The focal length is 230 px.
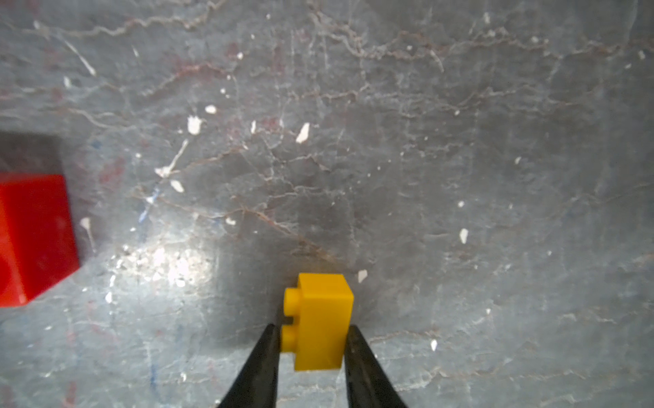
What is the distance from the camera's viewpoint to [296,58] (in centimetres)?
7.3

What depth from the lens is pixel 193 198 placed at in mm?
78

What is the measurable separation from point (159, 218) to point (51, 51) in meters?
0.051

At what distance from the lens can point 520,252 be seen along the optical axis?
108 mm

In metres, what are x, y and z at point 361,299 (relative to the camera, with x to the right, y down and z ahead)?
(0.020, 0.038, 0.099)

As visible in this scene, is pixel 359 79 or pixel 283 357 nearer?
pixel 359 79

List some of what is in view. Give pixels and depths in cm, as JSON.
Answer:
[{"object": "yellow brick", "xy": [322, 317], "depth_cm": 8.3}]

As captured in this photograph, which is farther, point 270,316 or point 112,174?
point 270,316

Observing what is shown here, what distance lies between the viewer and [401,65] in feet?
0.260

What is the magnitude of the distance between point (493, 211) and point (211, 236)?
0.117m

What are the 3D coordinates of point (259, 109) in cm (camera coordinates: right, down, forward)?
(-1.9, -2.9, 7.5)

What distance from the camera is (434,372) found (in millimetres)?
118

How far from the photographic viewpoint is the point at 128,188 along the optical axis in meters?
0.074

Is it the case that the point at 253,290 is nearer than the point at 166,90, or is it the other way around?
the point at 166,90

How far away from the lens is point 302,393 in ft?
0.347

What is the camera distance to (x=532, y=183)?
0.100 metres

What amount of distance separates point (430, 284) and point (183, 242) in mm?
103
